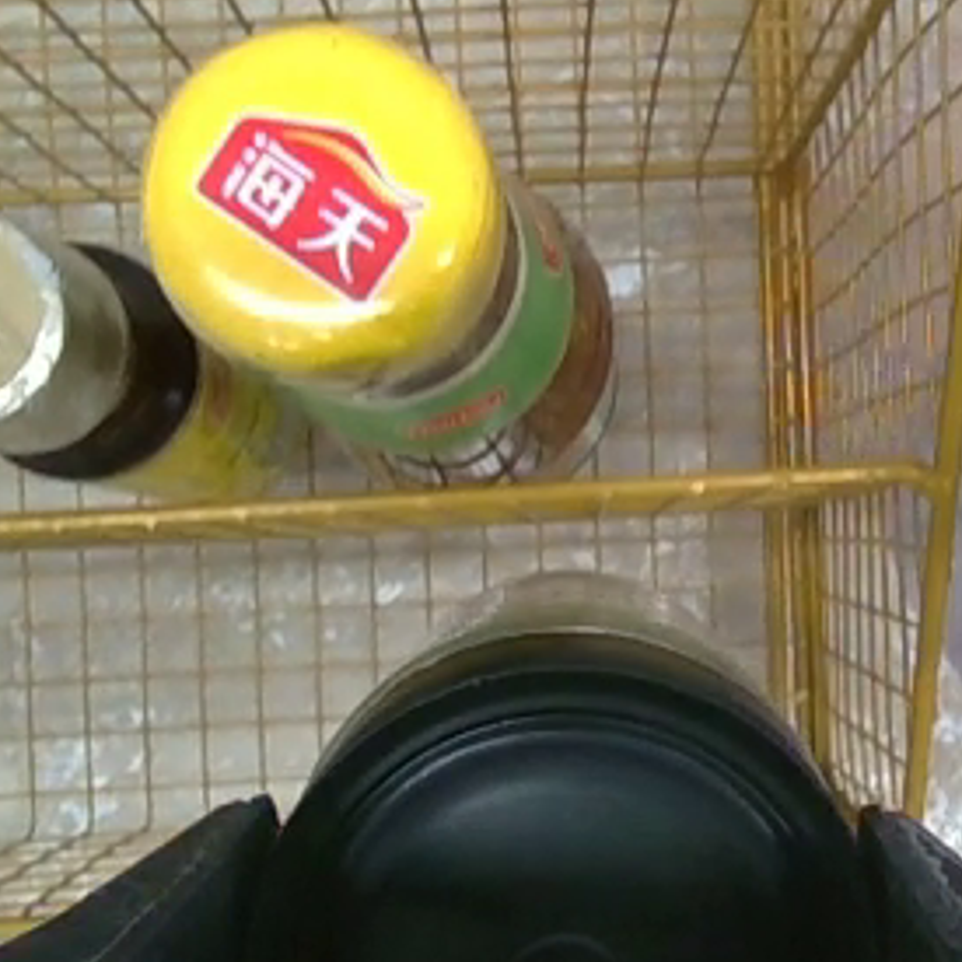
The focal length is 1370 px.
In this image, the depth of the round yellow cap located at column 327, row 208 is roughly 12 cm.
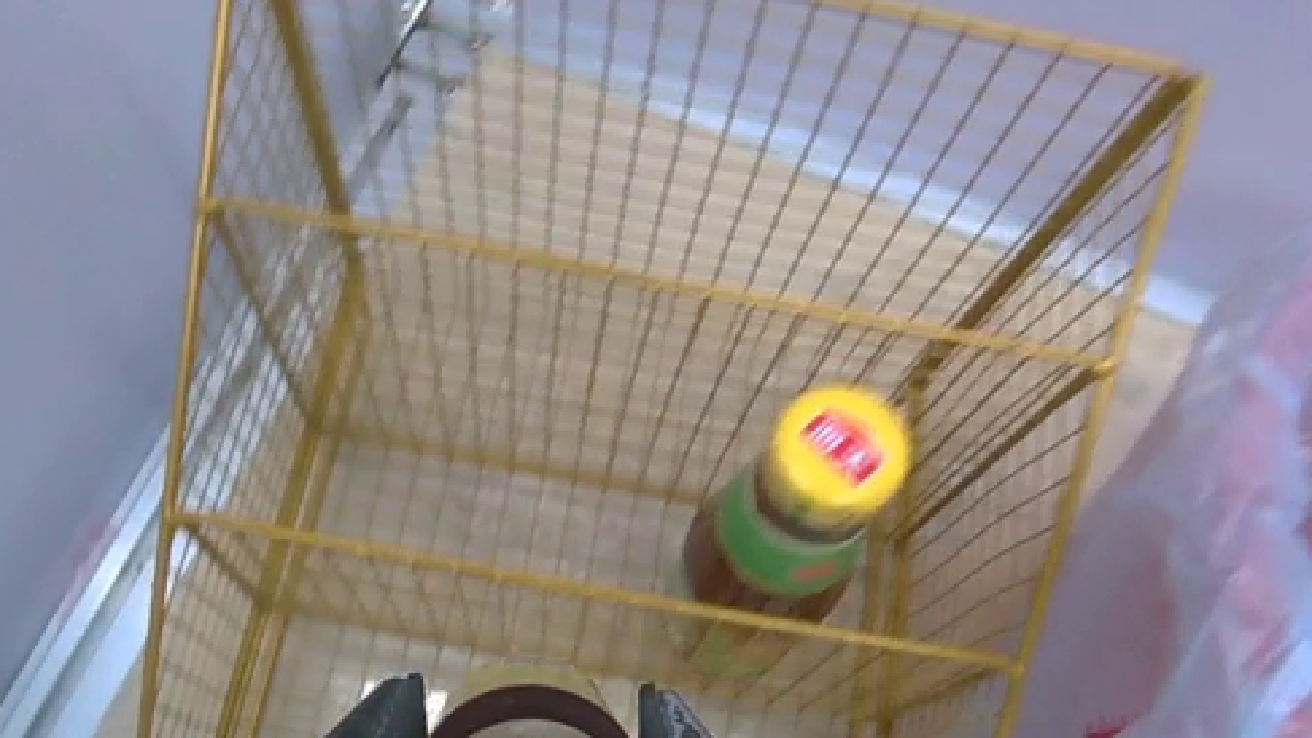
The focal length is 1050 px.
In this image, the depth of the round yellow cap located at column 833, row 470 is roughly 24 cm.
